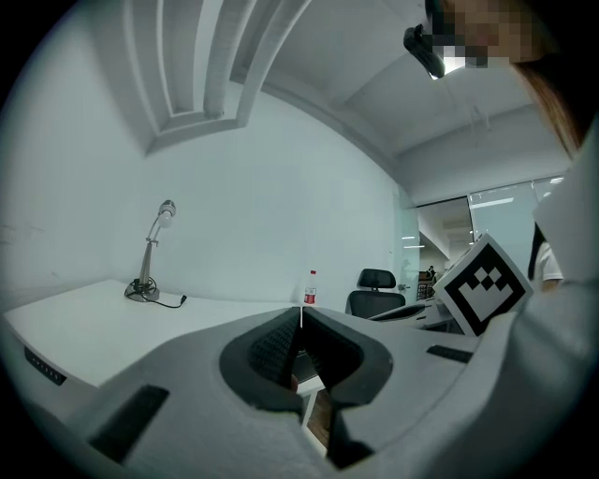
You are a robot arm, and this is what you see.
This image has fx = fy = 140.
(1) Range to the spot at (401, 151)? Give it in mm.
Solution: approx. 2242 mm
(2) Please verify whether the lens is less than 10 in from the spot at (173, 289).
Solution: no
